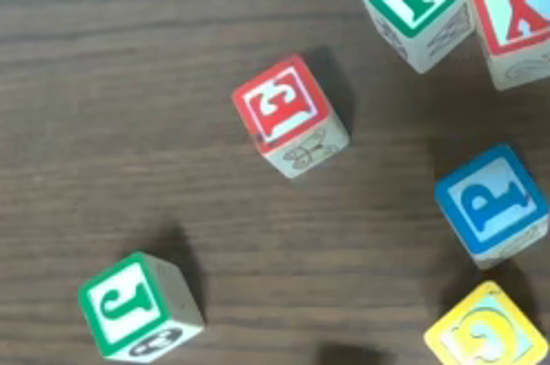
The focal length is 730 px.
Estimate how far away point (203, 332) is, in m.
0.287
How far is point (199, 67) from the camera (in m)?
0.312
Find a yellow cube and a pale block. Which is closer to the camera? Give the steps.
Yellow cube: at (488, 346), depth ≈ 23.3 cm
Pale block: at (136, 301), depth ≈ 26.3 cm
Compare the depths: 23.3 < 26.3
Answer: yellow cube
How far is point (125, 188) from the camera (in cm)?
30.8
